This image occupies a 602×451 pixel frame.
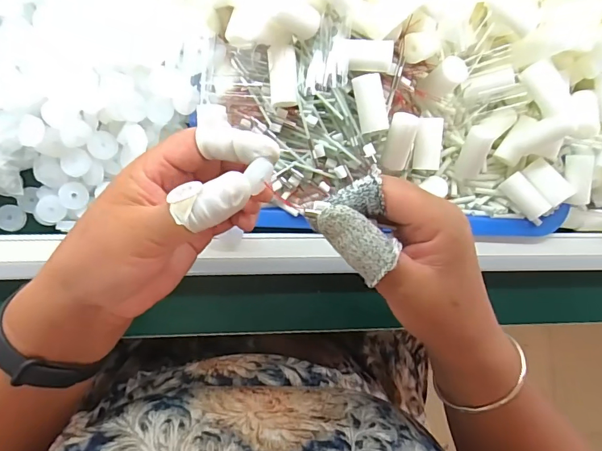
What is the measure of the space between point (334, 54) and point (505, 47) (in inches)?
5.93

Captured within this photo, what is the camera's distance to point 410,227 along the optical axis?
24.0 cm

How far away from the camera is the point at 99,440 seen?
0.810 ft

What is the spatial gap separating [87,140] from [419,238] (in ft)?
0.796

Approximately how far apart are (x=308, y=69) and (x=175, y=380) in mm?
272

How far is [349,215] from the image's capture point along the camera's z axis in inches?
9.17

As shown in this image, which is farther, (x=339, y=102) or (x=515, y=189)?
(x=515, y=189)

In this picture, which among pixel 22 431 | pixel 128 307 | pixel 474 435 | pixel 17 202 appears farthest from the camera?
pixel 474 435

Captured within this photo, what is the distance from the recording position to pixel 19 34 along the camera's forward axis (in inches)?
11.75

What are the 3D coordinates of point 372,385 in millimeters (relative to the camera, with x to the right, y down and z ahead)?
(77, 173, 458)

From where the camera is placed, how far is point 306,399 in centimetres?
29.5

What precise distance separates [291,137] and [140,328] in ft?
0.679

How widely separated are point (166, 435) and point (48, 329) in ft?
0.303

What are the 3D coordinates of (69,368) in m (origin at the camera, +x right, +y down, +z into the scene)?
(-0.140, 0.087, 0.252)

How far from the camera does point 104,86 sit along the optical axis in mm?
295

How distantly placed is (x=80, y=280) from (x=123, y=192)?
0.052 m

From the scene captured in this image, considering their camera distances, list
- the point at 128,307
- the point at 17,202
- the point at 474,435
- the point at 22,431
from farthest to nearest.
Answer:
the point at 474,435 → the point at 17,202 → the point at 22,431 → the point at 128,307

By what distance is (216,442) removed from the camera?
9.87 inches

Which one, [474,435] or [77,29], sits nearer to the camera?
[77,29]

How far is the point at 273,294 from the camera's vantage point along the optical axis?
39.5 centimetres

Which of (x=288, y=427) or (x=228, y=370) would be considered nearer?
(x=288, y=427)

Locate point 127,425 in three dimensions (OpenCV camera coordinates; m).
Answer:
(-0.106, 0.123, 0.256)

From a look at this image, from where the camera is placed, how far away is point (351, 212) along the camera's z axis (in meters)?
0.234
